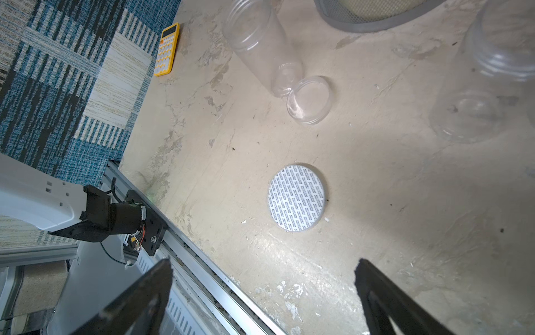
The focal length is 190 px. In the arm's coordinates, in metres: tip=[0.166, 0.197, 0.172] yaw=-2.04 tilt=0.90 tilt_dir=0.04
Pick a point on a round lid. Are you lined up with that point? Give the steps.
Round lid: pixel (296, 194)
Going straight down, the gripper lands at: (335, 247)
Gap right in the image ≈ -0.043 m
Gap up in the image ≈ 0.061 m
Image right, in the arm's axes = (cos(yaw), sin(yaw)) = (cos(-2.04), sin(-2.04)) = (-0.452, -0.892)
Image up, in the arm's axes = (-sin(yaw), cos(yaw)) = (0.892, -0.452)
Move = gap right * image right + gap up * image up = -0.043 * (-0.452, -0.892) + 0.061 * (0.892, -0.452) = (0.074, 0.011) m
Target = tip + move = (0.166, 0.197) + (0.074, 0.011) = (0.240, 0.208) m
Distance to move = sqrt(0.074^2 + 0.011^2) = 0.075 m
Lined up (within 0.02 m)? 0.075 >= 0.02, so no
